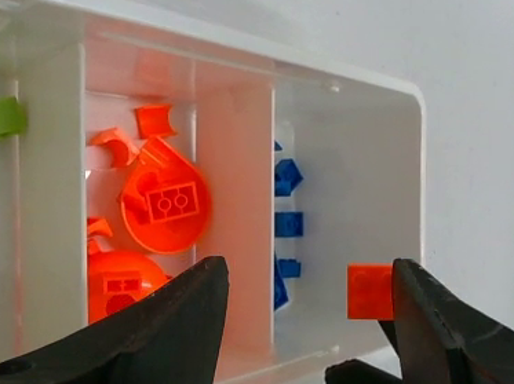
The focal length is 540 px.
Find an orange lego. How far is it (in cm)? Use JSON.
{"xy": [369, 291], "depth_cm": 15.2}
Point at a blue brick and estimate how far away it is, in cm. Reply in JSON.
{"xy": [287, 222], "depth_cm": 33.2}
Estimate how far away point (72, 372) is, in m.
0.072
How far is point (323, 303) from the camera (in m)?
0.334
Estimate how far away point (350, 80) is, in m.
0.256
